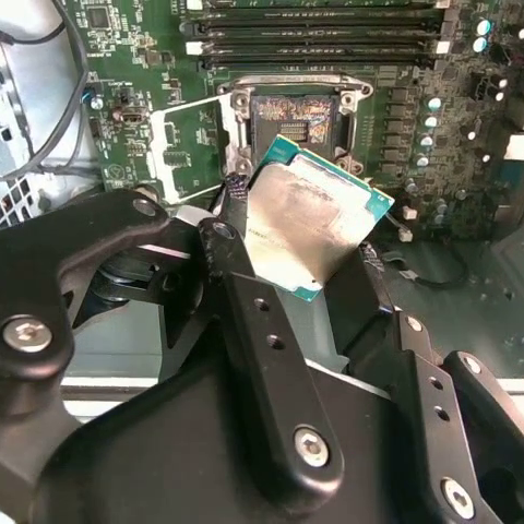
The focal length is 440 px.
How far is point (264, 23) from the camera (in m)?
0.261
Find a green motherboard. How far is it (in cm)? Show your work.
Position in the image: (395, 87)
Endpoints: (90, 118), (502, 118)
Span in pixels = 502 − 90 = 412 px
Real span ≈ 28.3 cm
Depth = focal length × real span ÷ span in pixels = 440 × 28.3 ÷ 412 = 30.2 cm
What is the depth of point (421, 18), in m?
0.257
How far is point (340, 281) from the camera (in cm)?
15.0
